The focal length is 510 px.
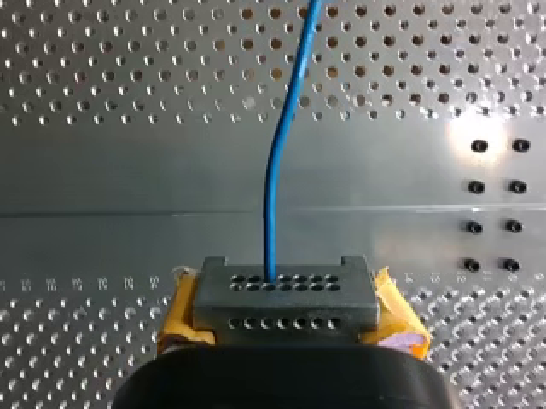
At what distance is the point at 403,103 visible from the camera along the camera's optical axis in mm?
374

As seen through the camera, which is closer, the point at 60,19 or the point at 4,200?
the point at 60,19

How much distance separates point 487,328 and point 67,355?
0.337m

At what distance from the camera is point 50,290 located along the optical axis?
0.403m

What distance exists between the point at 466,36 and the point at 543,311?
0.219 meters

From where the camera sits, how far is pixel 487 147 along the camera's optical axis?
0.375 m

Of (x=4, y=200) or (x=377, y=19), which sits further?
(x=4, y=200)

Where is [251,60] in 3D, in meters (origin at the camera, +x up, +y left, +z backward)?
(0.103, 0.015, -0.370)

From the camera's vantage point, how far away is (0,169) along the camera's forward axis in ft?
1.267

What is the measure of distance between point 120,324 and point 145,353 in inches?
1.23

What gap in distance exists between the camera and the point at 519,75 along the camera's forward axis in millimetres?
369

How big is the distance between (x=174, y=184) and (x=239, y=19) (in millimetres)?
127

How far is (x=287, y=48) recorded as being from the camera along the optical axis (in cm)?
36.8

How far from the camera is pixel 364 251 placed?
395mm

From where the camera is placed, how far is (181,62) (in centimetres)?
37.3

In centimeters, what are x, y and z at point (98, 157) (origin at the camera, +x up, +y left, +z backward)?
(3.5, 13.0, -38.4)

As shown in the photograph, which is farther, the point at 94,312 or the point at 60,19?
the point at 94,312

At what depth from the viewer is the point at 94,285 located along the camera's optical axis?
0.402 metres

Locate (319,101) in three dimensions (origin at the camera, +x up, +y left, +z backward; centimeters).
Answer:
(7.5, -3.4, -37.4)

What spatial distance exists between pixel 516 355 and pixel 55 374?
0.371m

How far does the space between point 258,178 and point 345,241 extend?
83 millimetres
